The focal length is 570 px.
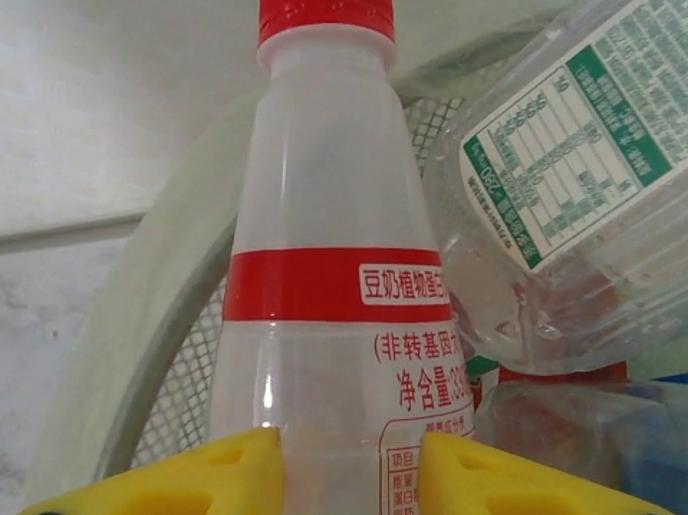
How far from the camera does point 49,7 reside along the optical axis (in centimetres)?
30.9

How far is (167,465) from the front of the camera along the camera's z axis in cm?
7.7

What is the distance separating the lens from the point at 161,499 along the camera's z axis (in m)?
0.072

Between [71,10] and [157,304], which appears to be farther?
[71,10]

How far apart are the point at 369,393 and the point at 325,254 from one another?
1.00 inches

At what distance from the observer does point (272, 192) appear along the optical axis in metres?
0.108

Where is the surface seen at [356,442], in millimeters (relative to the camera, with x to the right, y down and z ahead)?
(2, 31, 95)

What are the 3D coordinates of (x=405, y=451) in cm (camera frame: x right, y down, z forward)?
(1.0, 3.3, 9.6)

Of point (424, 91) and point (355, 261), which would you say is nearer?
point (355, 261)

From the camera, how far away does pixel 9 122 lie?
411 millimetres

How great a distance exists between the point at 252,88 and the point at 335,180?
0.292 meters

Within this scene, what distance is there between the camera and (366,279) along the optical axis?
101mm

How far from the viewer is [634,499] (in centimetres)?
6.8

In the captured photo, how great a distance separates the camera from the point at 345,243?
0.101 m

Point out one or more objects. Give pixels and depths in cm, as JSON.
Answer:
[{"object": "red-capped bottle", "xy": [322, 181], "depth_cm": 10.4}]

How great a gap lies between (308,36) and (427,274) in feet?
0.174

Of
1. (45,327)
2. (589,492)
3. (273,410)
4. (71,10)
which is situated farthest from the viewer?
(45,327)

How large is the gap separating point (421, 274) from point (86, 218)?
529 mm
